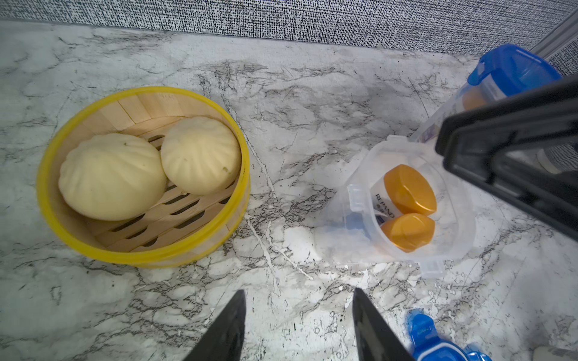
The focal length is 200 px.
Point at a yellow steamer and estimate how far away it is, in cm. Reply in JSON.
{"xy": [143, 256], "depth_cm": 14.8}
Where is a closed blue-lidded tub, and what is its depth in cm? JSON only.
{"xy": [512, 71], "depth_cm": 19.0}
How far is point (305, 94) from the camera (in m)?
0.318
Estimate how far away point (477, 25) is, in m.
0.430
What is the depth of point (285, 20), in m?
0.359
